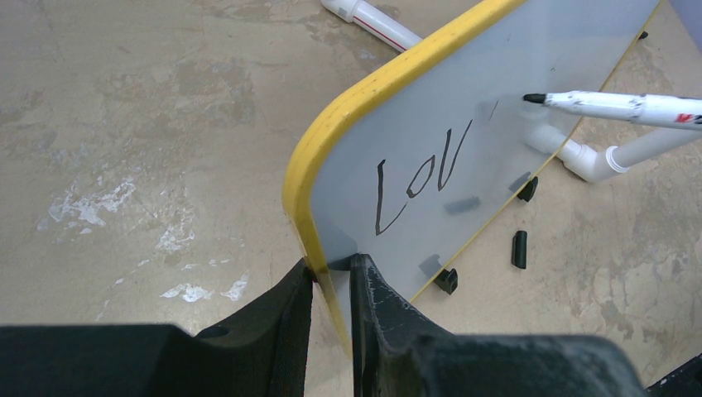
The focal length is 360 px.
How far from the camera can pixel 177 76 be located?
35.9 centimetres

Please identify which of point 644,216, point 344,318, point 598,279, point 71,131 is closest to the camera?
point 344,318

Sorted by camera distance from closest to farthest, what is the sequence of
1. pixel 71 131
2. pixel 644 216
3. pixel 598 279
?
1. pixel 71 131
2. pixel 598 279
3. pixel 644 216

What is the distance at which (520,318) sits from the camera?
0.374 meters

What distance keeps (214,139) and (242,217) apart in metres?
0.084

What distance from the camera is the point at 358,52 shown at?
418 millimetres

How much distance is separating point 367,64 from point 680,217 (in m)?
0.459

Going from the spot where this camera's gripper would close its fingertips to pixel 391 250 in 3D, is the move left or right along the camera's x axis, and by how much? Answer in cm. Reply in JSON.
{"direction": "right", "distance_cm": 2.5}

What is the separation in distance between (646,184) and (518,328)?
0.283 m

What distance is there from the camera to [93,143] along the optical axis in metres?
0.323

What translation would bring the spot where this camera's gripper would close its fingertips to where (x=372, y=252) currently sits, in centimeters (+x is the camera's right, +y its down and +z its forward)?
(1.5, -0.2, 0.6)

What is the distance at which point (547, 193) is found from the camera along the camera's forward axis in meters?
0.426

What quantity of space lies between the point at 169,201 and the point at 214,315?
112 mm

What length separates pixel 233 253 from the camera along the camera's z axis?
325mm

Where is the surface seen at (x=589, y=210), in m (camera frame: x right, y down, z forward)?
(0.286, 0.011, 0.434)

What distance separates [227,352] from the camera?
0.043m

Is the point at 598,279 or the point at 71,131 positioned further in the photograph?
the point at 598,279

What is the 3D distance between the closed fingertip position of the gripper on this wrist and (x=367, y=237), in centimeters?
1.8

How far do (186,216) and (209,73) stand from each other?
6.04 inches

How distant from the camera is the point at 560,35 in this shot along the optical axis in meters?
0.152

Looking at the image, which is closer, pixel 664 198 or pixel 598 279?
pixel 598 279

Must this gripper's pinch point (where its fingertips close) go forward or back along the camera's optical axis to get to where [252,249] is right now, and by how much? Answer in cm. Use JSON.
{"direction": "forward", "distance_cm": 18.2}

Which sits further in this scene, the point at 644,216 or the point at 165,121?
the point at 644,216

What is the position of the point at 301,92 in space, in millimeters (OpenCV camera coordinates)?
(-60, -119, 387)

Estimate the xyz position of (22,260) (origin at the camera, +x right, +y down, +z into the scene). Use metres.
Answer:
(-0.272, 0.048, 0.286)

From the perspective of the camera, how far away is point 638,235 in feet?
1.448

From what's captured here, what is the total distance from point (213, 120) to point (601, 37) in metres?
0.323
